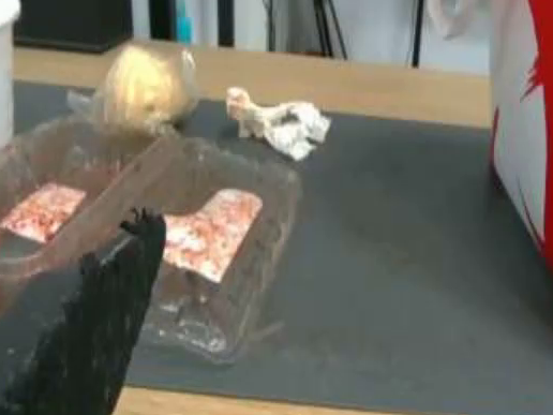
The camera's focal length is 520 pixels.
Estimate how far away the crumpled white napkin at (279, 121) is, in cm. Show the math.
Actual size ≈ 10.1 cm
Edges: (226, 97), (323, 141)
Size in the image = √((323 - 226)² + (141 - 97)²) = 107 px
Depth = focal length × actual size / size in the image = 520 × 10.1 / 107 = 49.1 cm
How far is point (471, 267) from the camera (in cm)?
37.4
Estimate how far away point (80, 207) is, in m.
0.366
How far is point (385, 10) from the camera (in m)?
2.922
